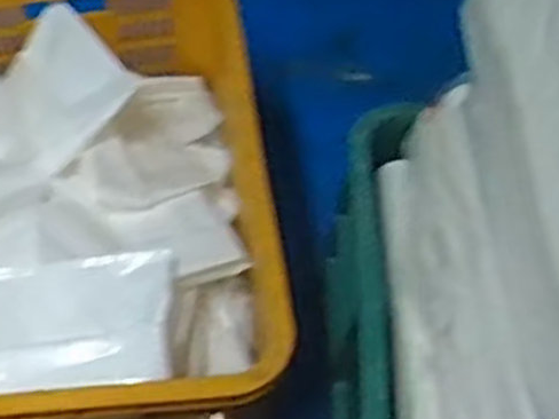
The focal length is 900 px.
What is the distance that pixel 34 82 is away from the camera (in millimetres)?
1024

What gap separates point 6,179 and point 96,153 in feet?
0.318

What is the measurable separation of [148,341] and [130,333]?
0.016 metres

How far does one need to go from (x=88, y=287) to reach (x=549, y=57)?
0.401 metres

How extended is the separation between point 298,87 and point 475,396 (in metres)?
0.655

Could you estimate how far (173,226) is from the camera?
86.8 cm

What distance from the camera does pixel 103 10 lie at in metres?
1.034

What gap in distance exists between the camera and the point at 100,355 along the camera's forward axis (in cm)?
72.6

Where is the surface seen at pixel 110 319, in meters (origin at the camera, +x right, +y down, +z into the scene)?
(-0.145, 0.095, 0.755)

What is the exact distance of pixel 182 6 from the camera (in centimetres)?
100.5

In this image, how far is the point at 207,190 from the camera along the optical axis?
917 mm

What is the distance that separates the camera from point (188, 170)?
0.932 meters

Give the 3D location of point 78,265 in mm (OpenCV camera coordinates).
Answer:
(-178, 49, 780)

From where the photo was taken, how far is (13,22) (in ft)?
3.261

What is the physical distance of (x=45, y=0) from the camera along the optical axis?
0.994 meters

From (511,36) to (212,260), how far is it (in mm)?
341

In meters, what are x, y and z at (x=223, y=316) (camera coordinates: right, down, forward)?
(-0.056, 0.104, 0.881)
